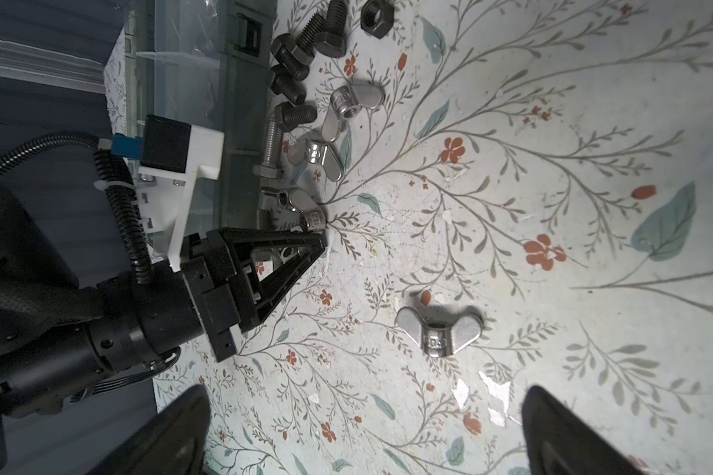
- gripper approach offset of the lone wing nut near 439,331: 0.09 m
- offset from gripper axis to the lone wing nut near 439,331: 0.05 m to the right, 0.06 m down
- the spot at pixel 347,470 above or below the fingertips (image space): below
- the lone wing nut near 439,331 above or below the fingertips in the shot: above
